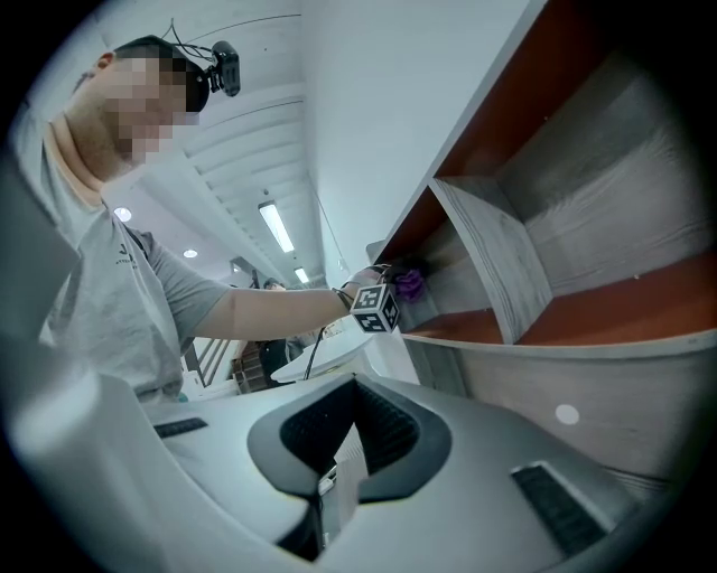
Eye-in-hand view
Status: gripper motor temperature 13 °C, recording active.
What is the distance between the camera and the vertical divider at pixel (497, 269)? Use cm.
14.8 cm

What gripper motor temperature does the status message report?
The status message reports a gripper motor temperature of 13 °C.

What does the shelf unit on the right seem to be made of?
Wood or wood-look board

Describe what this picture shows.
A person in a light grey T-shirt and a dark cap with a camera on it reaches toward a shelf with a purple item at their hand, seen from above a gripper's dark jaws.

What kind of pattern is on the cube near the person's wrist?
The cube has black and white square marker patterns on its faces.

